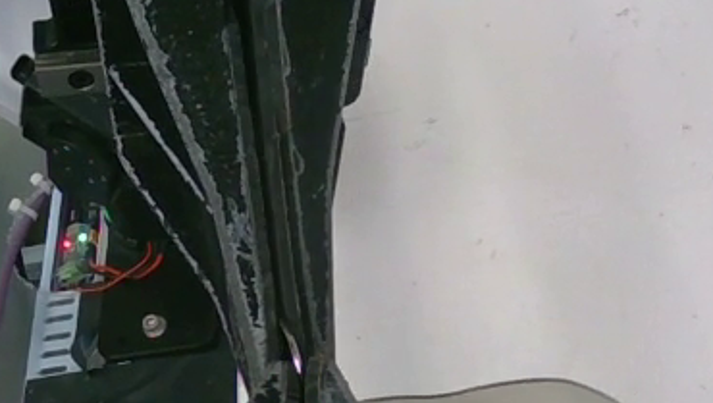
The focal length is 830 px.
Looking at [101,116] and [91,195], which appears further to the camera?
[91,195]

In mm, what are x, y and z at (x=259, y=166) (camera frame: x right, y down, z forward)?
(-17, -6, 146)

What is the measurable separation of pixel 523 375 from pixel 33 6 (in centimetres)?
29.5

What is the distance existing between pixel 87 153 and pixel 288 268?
299mm

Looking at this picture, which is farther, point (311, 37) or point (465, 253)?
point (465, 253)

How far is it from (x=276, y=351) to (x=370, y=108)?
15.48 inches

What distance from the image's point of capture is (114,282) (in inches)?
19.04

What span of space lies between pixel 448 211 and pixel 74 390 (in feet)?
0.767

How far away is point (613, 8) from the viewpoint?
1.797 feet

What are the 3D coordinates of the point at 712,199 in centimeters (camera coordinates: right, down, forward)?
(18.9, 0.0, 45.6)

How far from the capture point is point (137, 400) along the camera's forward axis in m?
0.441

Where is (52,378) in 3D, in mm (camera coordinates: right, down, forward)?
(-173, 101, 457)

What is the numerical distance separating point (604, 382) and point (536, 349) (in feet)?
0.118

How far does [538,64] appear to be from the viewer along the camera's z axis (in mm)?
530

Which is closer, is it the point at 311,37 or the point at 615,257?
the point at 311,37

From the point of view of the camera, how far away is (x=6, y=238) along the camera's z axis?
522mm

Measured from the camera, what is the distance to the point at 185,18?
5.52 inches

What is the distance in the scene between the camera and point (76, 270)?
499mm

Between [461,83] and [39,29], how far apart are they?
0.258 meters

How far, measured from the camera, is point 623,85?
510 millimetres

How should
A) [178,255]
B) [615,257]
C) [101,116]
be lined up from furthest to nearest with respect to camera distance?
[178,255] > [615,257] > [101,116]

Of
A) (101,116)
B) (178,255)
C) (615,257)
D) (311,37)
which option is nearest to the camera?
(311,37)

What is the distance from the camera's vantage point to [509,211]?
0.473 meters
